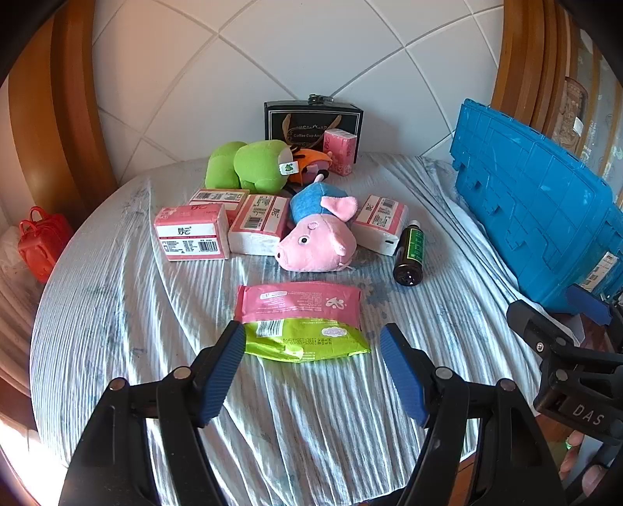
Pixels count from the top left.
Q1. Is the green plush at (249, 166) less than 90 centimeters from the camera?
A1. Yes

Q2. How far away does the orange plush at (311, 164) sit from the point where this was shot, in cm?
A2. Approximately 50.1 centimeters

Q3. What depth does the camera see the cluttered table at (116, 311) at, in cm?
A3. Approximately 29.2 centimeters

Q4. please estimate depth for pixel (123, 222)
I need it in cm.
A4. Approximately 44.9 centimeters

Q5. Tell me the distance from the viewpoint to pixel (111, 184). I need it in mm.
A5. Approximately 567 millimeters

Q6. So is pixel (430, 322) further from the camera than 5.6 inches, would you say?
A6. Yes

